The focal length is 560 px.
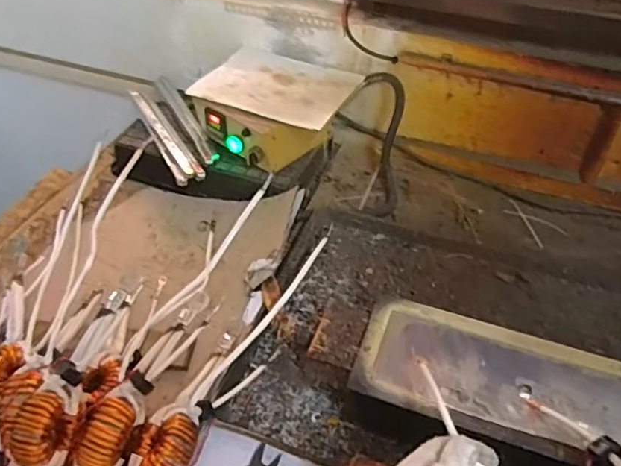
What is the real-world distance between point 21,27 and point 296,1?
71.8 centimetres

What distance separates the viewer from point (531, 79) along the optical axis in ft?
3.01

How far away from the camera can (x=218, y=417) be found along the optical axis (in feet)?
2.17

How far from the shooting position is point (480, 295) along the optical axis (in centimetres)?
80.3

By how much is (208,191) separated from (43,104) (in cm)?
88.0

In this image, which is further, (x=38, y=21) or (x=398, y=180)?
(x=38, y=21)

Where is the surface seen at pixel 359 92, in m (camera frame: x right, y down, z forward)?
(0.091, -0.261, 1.017)

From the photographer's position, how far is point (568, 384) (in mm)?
619

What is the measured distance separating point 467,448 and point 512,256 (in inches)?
18.41

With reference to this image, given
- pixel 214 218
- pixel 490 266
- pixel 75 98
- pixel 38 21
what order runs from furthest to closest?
pixel 75 98, pixel 38 21, pixel 214 218, pixel 490 266

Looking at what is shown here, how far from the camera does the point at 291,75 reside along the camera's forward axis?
3.310 ft

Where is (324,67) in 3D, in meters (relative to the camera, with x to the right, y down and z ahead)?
(0.027, -0.310, 1.027)

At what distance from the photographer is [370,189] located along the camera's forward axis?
1.01m

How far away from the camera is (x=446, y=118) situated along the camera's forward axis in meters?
1.00

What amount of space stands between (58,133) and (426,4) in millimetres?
1240

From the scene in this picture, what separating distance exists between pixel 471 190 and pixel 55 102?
1.23m

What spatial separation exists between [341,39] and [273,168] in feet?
0.92

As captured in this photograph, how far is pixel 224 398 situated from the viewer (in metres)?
0.67

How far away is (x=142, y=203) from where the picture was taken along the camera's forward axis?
0.97 m

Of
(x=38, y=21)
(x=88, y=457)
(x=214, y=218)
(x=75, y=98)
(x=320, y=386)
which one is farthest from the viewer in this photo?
(x=75, y=98)

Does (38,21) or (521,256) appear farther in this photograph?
(38,21)

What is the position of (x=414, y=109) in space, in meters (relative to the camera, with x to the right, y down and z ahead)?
(0.190, -0.227, 1.009)

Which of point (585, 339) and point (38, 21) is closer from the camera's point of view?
point (585, 339)
